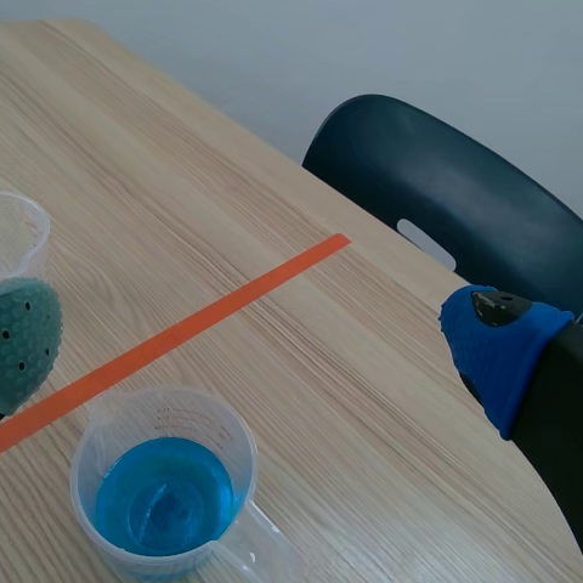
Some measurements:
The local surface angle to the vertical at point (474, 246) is 10°.
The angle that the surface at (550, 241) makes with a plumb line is 30°.
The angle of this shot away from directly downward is 45°.
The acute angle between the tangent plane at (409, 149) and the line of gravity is 36°.
